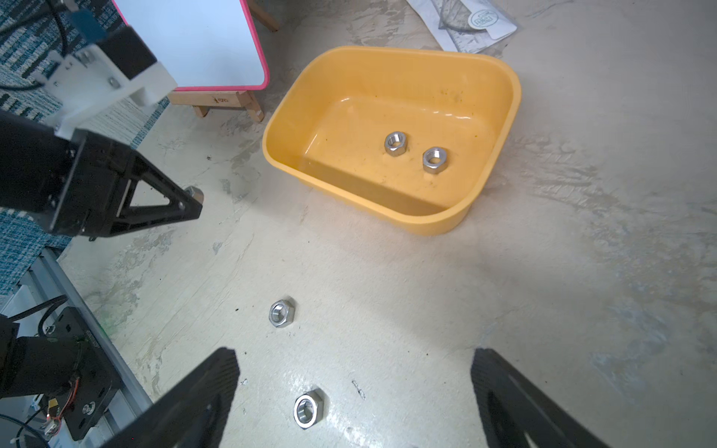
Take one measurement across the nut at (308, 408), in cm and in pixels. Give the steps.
Actual size ~ 3.0 cm
Endpoints: (294, 417), (323, 401)
Apparent size = sqrt((323 - 294)**2 + (417 - 401)**2) = 33 px
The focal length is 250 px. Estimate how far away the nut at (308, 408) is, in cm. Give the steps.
Distance from the camera = focal length * actual size / apparent size = 250 * 3.0 / 33 = 22.7 cm
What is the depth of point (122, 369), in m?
0.332
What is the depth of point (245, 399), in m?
0.260
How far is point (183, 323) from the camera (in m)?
0.325
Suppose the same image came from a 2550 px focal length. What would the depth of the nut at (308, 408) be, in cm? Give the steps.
Distance from the camera = focal length * actual size / apparent size = 2550 * 3.0 / 33 = 231.8 cm
